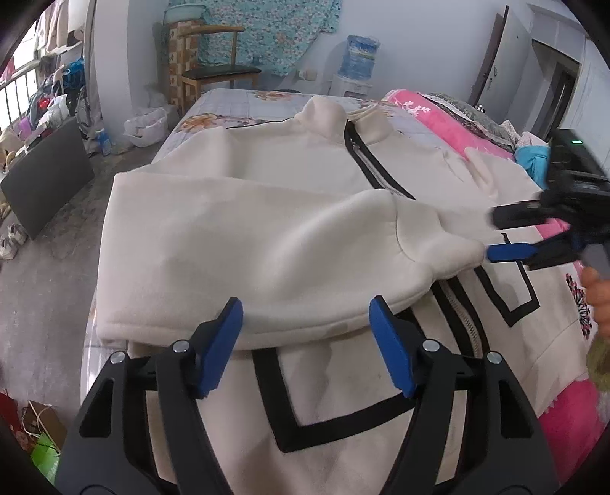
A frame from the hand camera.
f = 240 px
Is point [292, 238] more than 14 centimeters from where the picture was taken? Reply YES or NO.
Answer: YES
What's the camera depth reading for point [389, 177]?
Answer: I'd say 29.2 centimeters.
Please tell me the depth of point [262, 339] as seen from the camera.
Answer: 13.0 centimeters from the camera.
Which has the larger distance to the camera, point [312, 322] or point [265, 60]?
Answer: That's point [265, 60].
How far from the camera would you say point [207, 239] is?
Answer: Estimated at 16.5 centimeters.
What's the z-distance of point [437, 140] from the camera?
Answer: Point [437, 140] sits about 47.0 centimeters away.
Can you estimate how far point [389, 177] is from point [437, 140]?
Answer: Around 32.0 centimeters, point to point.
